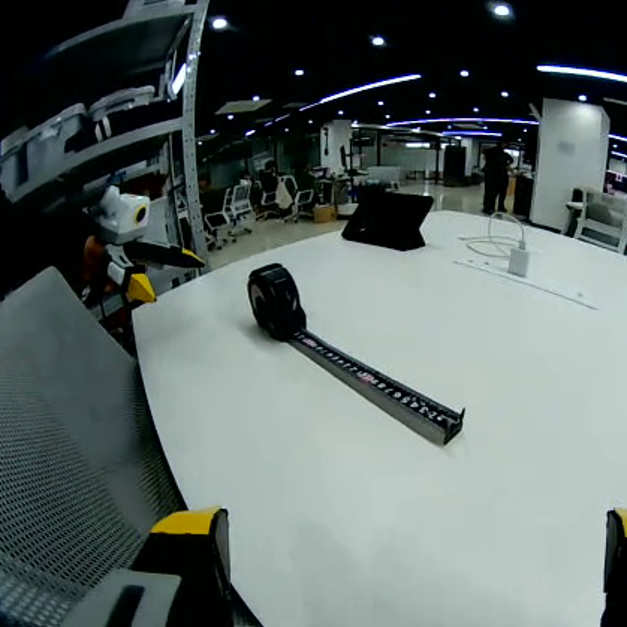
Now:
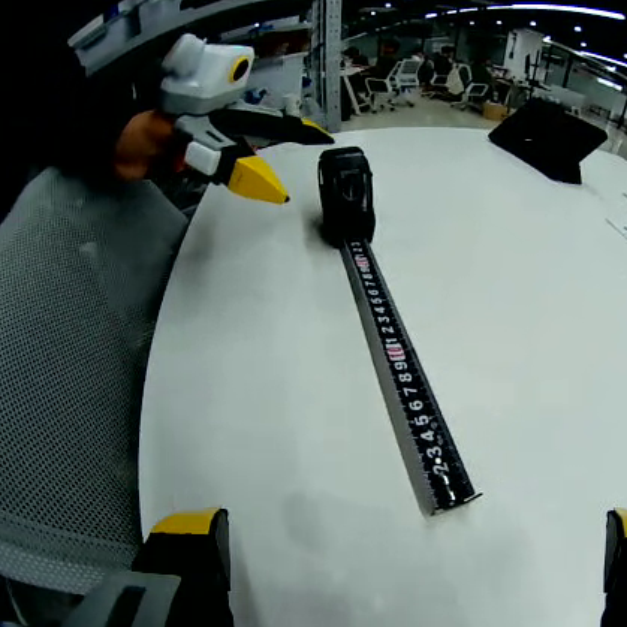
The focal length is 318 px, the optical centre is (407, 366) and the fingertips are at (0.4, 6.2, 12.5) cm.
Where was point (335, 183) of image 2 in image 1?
[273, 291]
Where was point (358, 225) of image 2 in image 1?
[293, 321]
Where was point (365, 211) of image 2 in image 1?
[295, 309]
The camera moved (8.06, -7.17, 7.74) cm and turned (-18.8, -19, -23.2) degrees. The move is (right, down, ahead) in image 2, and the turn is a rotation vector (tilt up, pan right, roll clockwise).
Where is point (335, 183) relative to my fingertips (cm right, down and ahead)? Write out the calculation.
Same point in image 1: (273, 291)
Lens distortion: large, but it has little effect on this depth
Corrected for the turn = (273, 291) rotated by (18.8, 19, 23.2) degrees = (437, 146)
Shift in x = 437 − 335 = 102 px
Pixels from centre = 437 − 407 = 30 px
Depth = (focal length × move right − pixels from centre × move ahead) ÷ shift = (318 × 8.06 − 30 × 7.74) ÷ 102 = (2563.08 − 232.2) ÷ 102 = 2330.88 ÷ 102 = 22.9 cm
Right of the camera ≈ -5.9 cm
Down from the camera ≈ -15.3 cm
Offset = (right, down, depth) − fingertips = (-5.9, -15.3, 22.9) − (0.4, 6.2, 12.5) = (-6.3, -21.5, 10.4) cm
Would the fingertips close on that exact spot? no
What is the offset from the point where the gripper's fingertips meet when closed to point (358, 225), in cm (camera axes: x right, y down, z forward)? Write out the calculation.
Same point in image 1: (293, 321)
Lens distortion: small
Corrected for the turn = (293, 321) rotated by (18.8, 19, 23.2) degrees = (445, 188)
Shift in x = 445 − 358 = 87 px
Pixels from centre = 445 − 407 = 38 px
Depth = (focal length × move right − pixels from centre × move ahead) ÷ shift = (318 × 8.06 − 38 × 7.74) ÷ 87 = (2563.08 − 294.12) ÷ 87 = 2268.96 ÷ 87 = 26.1 cm
Right of the camera ≈ -4.4 cm
Down from the camera ≈ -12.5 cm
Offset = (right, down, depth) − fingertips = (-4.4, -12.5, 26.1) − (0.4, 6.2, 12.5) = (-4.8, -18.7, 13.6) cm
Would the fingertips close on that exact spot? no
